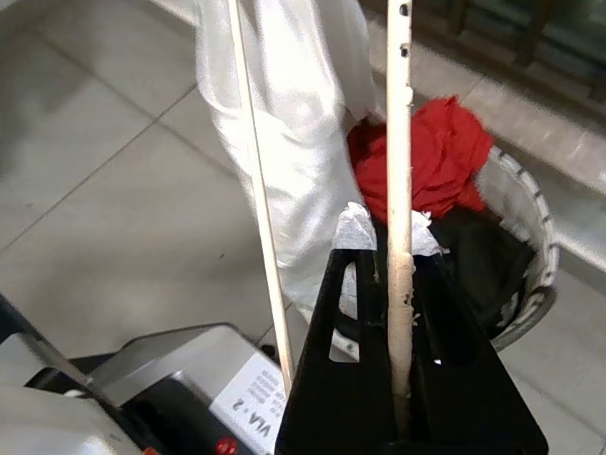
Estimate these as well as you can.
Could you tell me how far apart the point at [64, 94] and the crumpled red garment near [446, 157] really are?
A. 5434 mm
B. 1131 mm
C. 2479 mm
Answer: B.
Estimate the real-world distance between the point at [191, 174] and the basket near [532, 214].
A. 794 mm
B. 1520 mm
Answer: A.
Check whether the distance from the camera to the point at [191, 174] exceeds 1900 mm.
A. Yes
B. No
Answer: B.
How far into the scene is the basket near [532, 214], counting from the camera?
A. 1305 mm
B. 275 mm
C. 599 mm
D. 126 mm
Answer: C.
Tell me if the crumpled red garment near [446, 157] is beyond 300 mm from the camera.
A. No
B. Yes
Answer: B.
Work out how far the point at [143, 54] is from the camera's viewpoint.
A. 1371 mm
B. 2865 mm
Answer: A.
